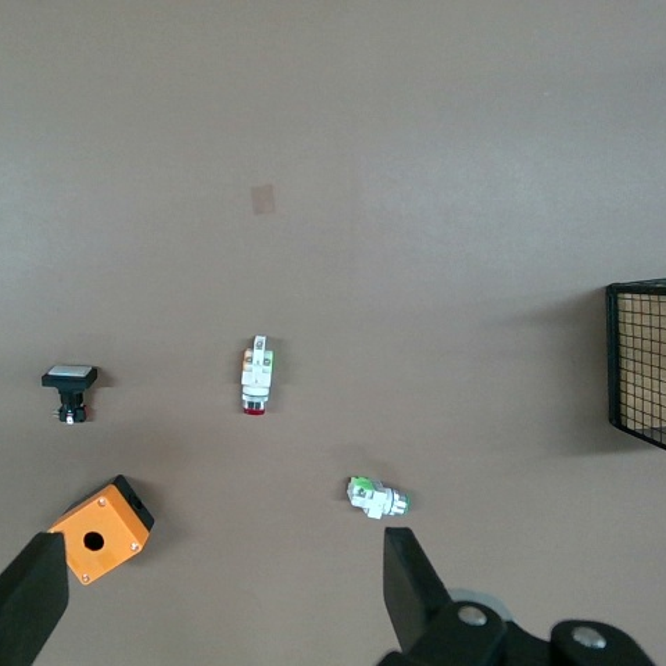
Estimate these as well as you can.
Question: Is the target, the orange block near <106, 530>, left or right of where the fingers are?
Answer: Left.

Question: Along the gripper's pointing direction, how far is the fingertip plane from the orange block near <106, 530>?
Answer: About 37.6 cm.

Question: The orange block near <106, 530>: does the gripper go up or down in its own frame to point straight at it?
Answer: Down.

